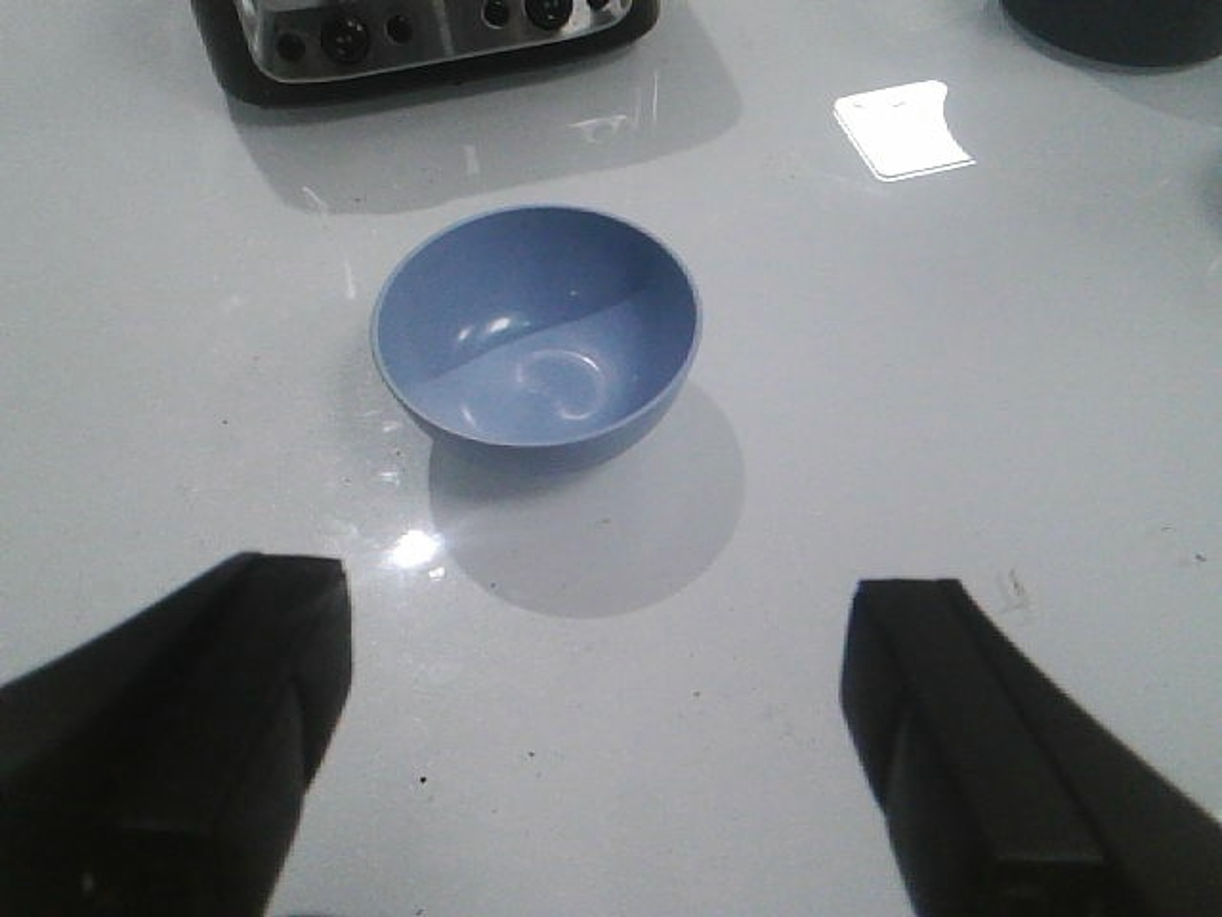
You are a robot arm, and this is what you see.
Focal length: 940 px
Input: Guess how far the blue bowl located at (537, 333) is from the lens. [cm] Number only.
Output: 44
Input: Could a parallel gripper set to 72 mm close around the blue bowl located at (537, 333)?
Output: No.
